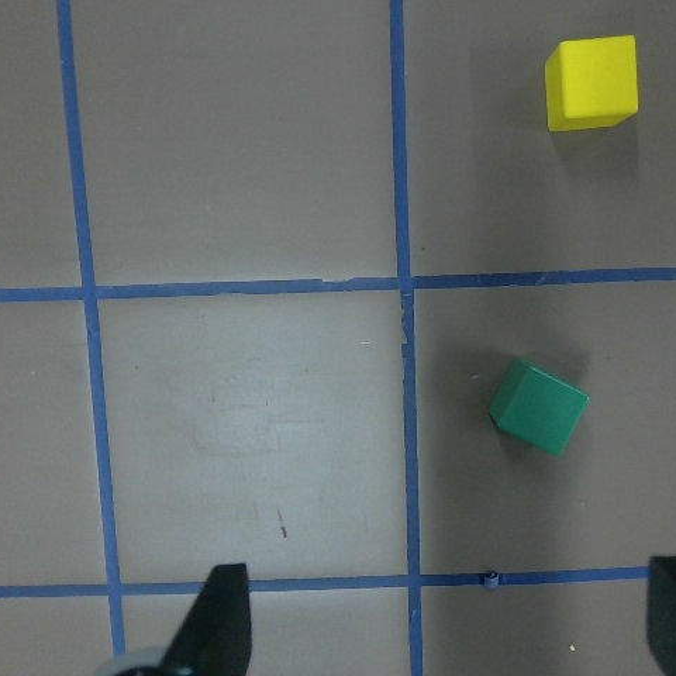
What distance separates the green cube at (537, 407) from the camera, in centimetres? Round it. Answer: 45 centimetres
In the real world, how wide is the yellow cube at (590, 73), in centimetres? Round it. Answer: 6 centimetres
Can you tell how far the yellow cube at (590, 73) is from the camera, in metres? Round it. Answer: 0.43 metres
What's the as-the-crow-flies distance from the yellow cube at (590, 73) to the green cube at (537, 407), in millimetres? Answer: 225 millimetres
